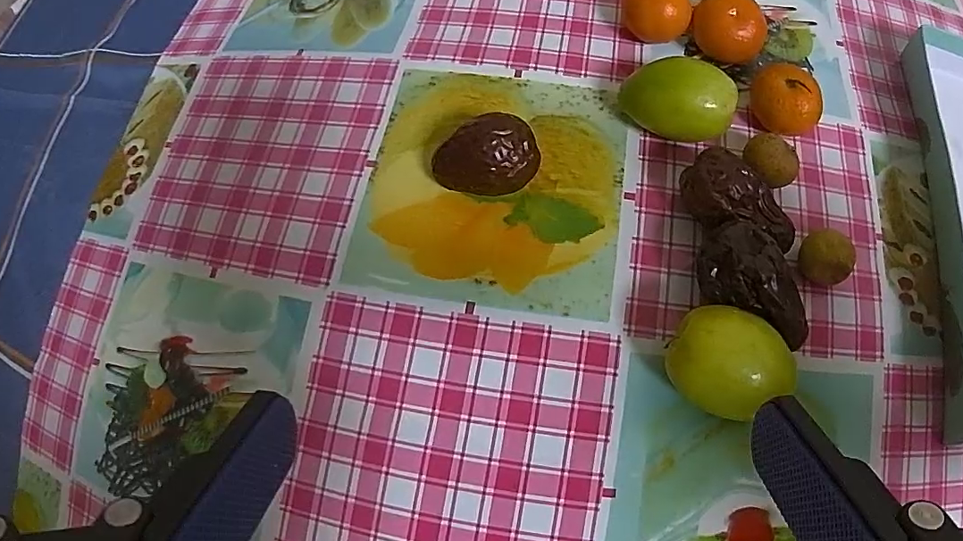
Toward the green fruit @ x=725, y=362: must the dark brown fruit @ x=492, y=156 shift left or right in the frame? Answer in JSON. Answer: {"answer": "right"}
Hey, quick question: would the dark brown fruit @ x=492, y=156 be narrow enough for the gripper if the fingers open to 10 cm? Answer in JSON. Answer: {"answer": true}
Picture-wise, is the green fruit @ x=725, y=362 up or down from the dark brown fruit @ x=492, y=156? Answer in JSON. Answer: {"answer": "down"}
